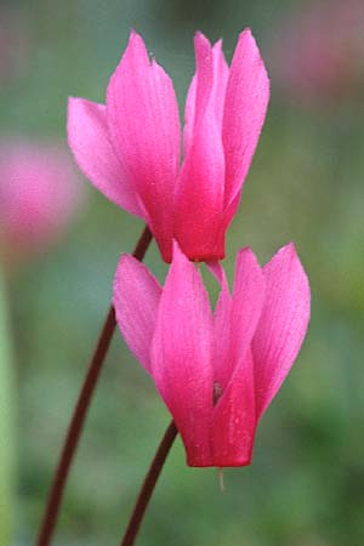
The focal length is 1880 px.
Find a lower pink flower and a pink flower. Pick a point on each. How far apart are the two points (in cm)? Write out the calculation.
Lower pink flower: at (216, 346), depth ≈ 17.0 cm
Pink flower: at (153, 141), depth ≈ 17.0 cm
Difference in the image plane ≈ 1.9 cm
Depth difference = 17.0 − 17.0 = 0.0 cm
Total distance = √(difference in the image plane² + depth difference²) = √(1.9² + 0.0²) = 1.9 cm
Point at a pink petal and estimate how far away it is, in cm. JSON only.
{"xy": [146, 134], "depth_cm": 17.1}
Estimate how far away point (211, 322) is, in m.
0.167
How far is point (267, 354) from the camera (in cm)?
17.1
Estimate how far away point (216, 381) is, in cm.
17.1
